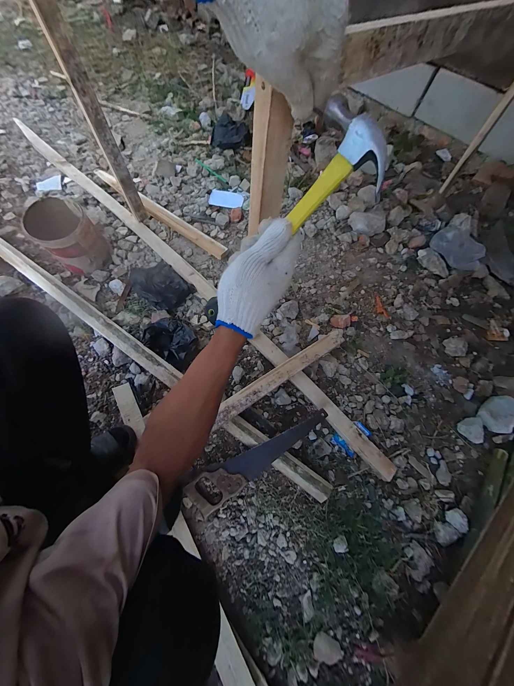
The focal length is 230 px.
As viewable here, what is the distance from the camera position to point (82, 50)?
1508 millimetres

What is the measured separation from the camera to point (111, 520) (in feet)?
0.772

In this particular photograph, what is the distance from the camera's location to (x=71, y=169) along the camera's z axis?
103.7 cm

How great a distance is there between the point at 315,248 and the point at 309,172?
19.19 inches

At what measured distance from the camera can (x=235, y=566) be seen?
559 mm

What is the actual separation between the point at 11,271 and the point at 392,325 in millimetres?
1387

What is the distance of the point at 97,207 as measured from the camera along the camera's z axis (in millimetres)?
983

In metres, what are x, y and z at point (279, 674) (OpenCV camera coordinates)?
(0.050, 0.720, 0.508)

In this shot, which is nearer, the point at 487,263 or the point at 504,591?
the point at 504,591

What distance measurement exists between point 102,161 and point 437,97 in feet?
5.649

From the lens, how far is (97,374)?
718 millimetres

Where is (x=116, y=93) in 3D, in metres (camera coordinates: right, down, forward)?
(-0.823, -1.463, 1.372)

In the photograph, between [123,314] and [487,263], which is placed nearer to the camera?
[123,314]

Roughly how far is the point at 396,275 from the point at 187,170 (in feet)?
3.501

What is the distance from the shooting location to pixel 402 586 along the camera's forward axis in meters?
0.576

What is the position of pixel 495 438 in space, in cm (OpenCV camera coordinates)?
(75.8, 30.4, 74.4)

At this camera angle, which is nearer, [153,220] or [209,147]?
[153,220]

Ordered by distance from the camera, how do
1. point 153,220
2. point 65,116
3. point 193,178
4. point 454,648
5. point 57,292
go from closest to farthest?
point 454,648
point 57,292
point 153,220
point 193,178
point 65,116

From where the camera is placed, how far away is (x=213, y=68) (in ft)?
4.897

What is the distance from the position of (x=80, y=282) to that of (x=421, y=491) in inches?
50.94

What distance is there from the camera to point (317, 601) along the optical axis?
541 millimetres

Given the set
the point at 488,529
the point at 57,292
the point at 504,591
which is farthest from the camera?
the point at 57,292

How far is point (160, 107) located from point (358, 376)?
5.680 ft
